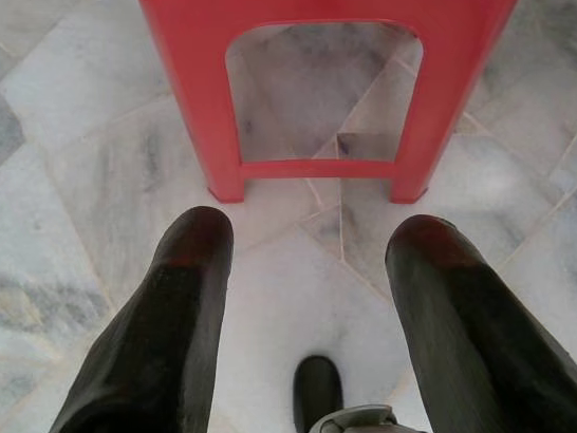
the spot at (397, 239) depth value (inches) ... 4
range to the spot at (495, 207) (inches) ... 27
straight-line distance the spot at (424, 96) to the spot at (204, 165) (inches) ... 11
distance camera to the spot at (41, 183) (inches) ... 29
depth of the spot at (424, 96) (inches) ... 15
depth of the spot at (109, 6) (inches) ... 32
